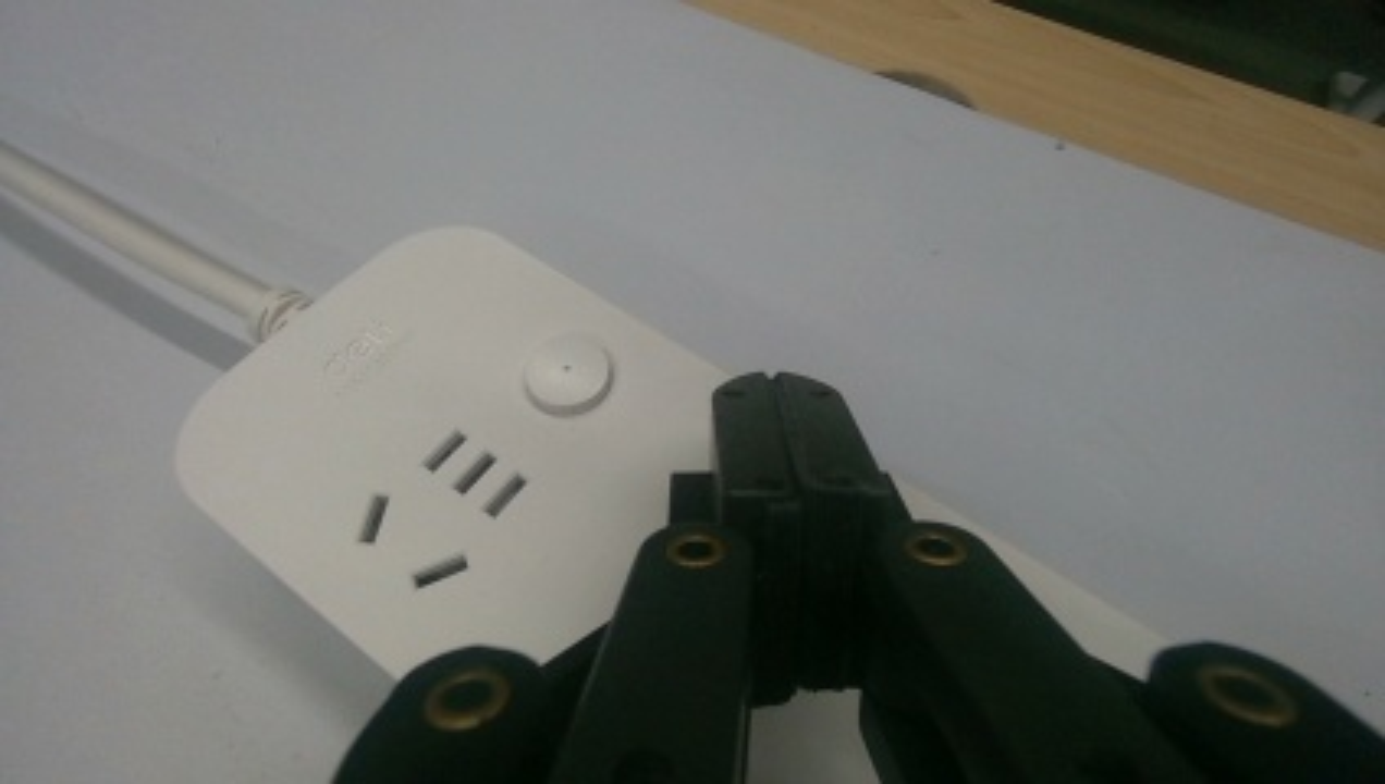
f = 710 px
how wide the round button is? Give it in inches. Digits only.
0.6

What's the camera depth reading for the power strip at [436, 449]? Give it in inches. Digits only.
4.4

